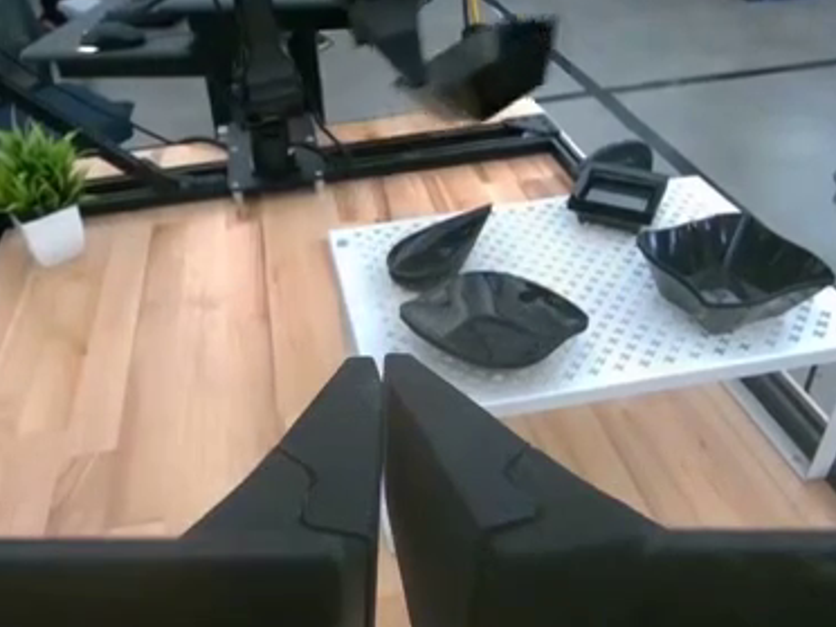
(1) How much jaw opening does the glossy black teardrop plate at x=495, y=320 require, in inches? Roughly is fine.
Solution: Roughly 3 inches
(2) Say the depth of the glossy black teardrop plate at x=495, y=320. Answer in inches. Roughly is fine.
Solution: Roughly 17 inches
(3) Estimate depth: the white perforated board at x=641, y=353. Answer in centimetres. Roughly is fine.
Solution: Roughly 45 centimetres
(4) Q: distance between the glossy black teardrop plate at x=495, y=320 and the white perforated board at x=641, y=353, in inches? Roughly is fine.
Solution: Roughly 4 inches
